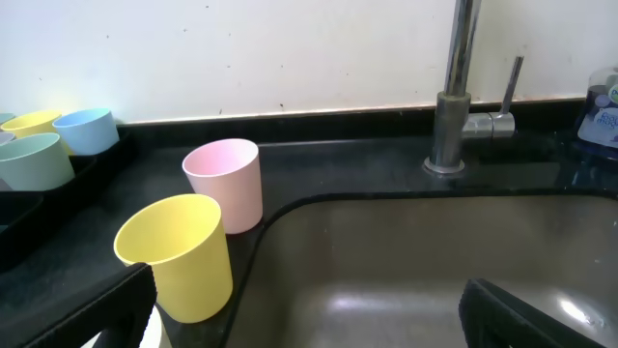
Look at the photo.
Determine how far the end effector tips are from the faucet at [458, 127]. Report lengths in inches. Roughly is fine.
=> 13in
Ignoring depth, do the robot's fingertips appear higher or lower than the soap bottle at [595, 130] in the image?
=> lower
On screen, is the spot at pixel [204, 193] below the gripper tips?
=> no
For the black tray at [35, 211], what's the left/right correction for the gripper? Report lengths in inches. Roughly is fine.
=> left 12in
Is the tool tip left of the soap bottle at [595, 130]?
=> yes
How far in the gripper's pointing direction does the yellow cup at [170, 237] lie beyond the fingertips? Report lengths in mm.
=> 116mm
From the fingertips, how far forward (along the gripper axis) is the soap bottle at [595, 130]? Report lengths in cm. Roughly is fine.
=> 30cm
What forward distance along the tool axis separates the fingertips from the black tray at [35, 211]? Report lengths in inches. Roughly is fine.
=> 7in
